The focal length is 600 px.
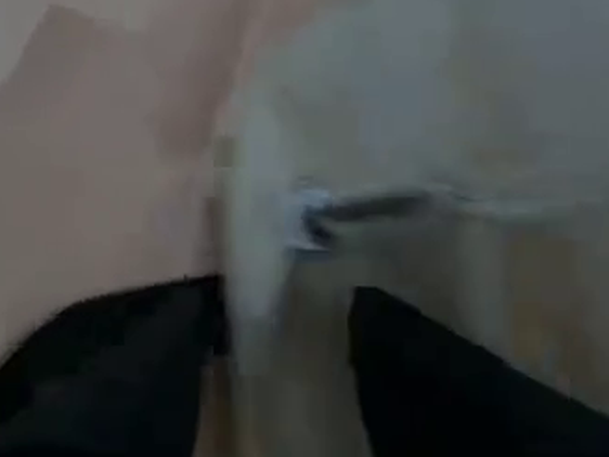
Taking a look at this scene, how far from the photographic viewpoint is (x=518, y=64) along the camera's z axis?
0.265 metres

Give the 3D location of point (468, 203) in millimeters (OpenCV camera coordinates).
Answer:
(56, -9, 220)

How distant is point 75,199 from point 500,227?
0.151 metres

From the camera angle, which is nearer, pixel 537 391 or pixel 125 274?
pixel 537 391

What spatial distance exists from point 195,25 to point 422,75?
0.102 m

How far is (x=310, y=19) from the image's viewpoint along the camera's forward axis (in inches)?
11.01

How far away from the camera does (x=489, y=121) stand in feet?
0.807

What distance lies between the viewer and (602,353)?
205 mm

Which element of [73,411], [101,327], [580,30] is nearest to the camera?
[73,411]

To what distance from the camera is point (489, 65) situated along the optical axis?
26.4 centimetres

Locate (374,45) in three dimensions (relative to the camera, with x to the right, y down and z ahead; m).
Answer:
(0.029, -0.079, 0.265)

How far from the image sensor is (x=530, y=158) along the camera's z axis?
0.775 ft

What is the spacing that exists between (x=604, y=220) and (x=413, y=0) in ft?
0.426

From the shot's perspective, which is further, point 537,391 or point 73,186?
point 73,186

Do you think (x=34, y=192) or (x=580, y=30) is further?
(x=580, y=30)

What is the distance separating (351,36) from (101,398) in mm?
233

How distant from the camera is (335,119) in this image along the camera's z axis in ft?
0.761

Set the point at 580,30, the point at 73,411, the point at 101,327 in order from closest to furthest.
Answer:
the point at 73,411
the point at 101,327
the point at 580,30

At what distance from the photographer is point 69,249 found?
0.204 m

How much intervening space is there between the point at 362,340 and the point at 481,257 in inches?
4.86

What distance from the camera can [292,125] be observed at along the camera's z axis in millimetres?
227

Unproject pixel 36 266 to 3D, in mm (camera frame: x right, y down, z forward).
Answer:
(-92, 13, 197)

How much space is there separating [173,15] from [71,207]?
0.109m
